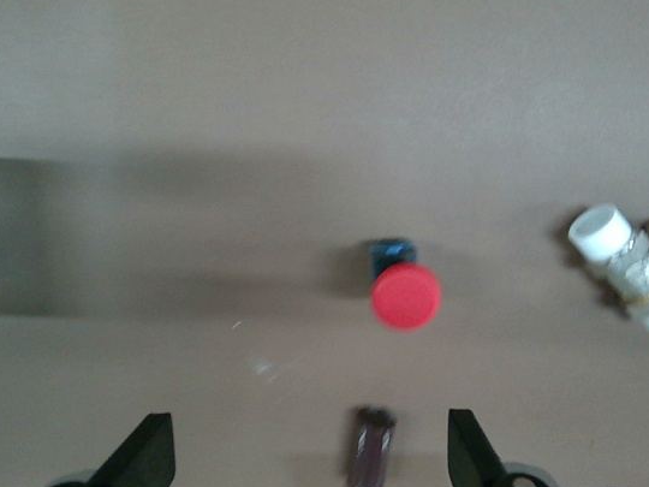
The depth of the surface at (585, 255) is 32 centimetres.
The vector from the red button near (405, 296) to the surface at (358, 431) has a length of 16 centimetres.
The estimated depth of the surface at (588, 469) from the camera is 38 centimetres.
